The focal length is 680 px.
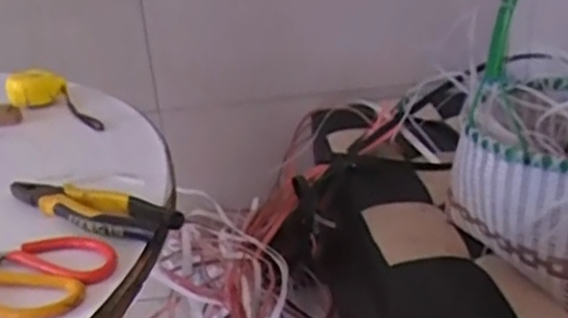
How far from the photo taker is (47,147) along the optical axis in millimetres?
825

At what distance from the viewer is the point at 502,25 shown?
2.918 feet

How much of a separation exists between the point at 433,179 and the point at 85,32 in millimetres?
1196

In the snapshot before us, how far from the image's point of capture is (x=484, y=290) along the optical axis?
904 millimetres

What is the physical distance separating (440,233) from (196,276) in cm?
53.9

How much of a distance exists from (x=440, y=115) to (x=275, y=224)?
408 millimetres

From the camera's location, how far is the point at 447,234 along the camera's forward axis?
1.02m

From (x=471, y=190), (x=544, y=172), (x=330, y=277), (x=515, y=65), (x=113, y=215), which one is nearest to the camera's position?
(x=113, y=215)

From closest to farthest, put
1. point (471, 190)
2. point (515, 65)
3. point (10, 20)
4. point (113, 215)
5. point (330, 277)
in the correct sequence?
point (113, 215) < point (471, 190) < point (515, 65) < point (330, 277) < point (10, 20)

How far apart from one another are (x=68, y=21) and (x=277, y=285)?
1131mm

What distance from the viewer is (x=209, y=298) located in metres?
1.18

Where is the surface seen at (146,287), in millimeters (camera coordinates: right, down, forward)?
(-316, 296, 1557)

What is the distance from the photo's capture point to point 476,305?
0.89 m

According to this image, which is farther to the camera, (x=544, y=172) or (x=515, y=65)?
(x=515, y=65)

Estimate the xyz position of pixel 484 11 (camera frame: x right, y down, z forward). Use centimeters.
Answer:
(25.7, -19.0, 89.2)

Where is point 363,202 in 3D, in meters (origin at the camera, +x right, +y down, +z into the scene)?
(0.143, 0.079, 1.241)

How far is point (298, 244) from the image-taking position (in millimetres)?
1375

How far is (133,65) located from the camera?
6.415ft

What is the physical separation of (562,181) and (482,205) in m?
0.14

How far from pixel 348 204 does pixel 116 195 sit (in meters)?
0.68

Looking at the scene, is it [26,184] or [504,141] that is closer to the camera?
[26,184]

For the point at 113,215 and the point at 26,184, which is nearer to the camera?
the point at 113,215

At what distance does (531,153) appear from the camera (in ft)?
2.66
